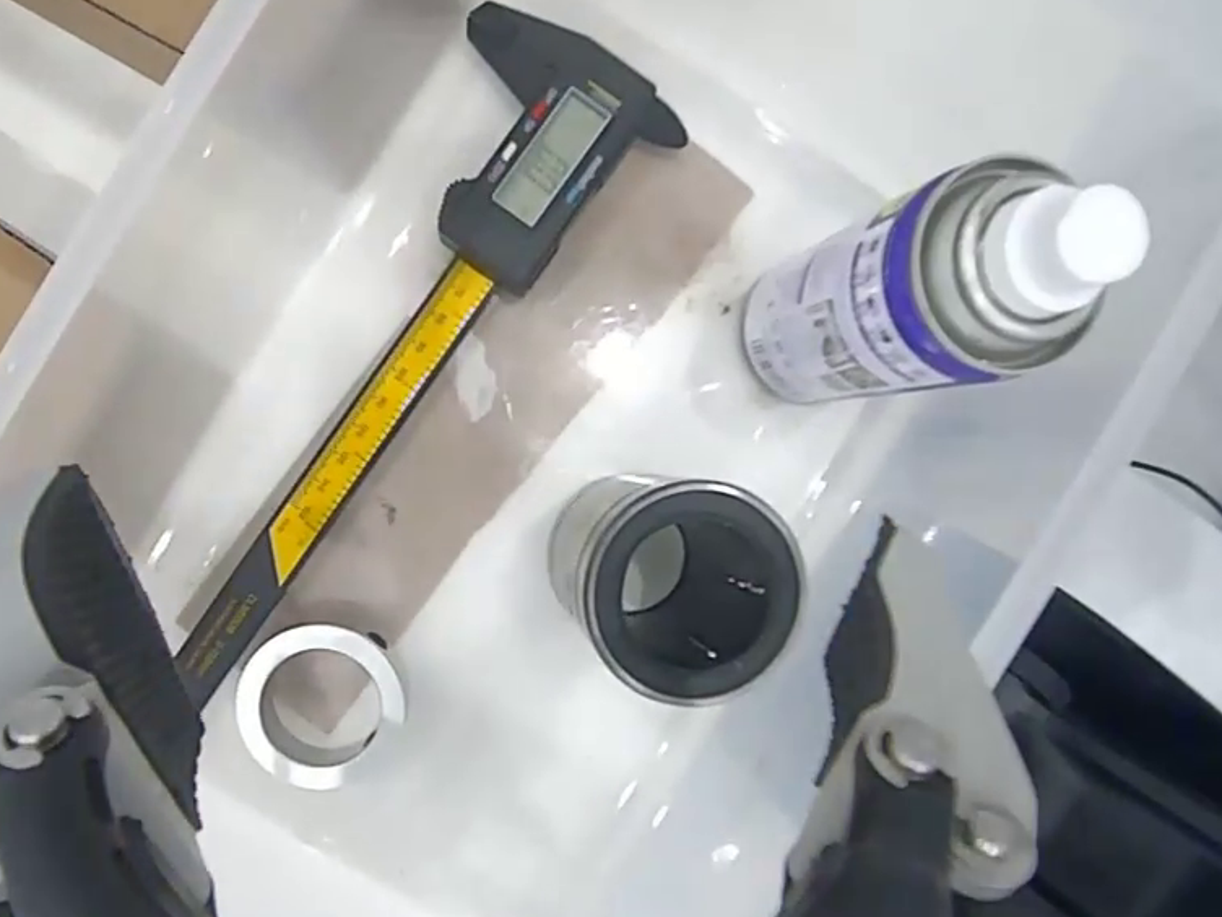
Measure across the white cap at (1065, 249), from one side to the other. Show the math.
True span ≈ 2.3 cm
Edges: (1036, 189), (1091, 301)
Span in the image = √((1091 - 1036)² + (301 - 189)²) = 125 px
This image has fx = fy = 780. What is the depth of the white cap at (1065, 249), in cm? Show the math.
Depth = focal length × true span / span in the image = 780 × 2.3 / 125 = 14.4 cm
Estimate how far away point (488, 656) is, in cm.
24.5
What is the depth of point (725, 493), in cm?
17.4
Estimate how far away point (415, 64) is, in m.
0.232
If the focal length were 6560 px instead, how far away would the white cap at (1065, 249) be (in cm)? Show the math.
Depth = focal length × true span / span in the image = 6560 × 2.3 / 125 = 120.7 cm
